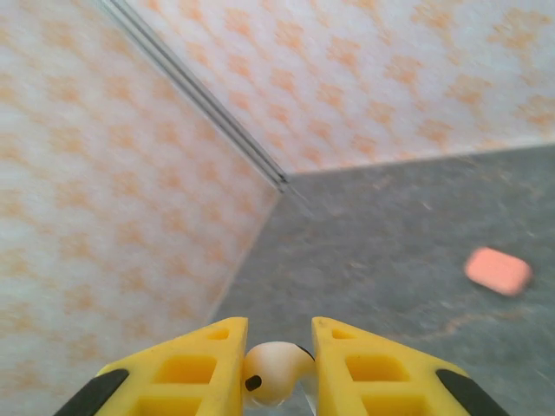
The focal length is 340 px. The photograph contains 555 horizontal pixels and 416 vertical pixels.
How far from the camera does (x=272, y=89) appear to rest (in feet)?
2.187

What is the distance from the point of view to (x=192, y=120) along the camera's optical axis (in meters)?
0.768

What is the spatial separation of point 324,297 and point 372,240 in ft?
0.393

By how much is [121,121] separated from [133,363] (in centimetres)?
69.5

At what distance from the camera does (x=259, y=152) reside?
2.808 ft

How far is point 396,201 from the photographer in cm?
56.7

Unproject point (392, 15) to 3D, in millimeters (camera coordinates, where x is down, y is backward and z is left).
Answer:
(-251, -444, -147)

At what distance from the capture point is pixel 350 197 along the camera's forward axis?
2.133 feet

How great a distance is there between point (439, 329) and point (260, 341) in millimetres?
290

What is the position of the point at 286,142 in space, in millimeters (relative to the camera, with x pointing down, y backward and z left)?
(-145, -788, -13)

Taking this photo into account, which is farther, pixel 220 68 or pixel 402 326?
pixel 220 68

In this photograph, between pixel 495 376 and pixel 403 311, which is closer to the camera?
pixel 495 376

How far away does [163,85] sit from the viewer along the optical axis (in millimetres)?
726

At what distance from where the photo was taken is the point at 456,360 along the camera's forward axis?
365mm

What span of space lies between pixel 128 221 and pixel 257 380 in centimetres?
65.8

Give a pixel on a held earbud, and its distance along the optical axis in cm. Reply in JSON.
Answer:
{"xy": [270, 375], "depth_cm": 8.6}

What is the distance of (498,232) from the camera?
1.390 ft

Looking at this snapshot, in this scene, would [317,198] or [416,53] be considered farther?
[317,198]
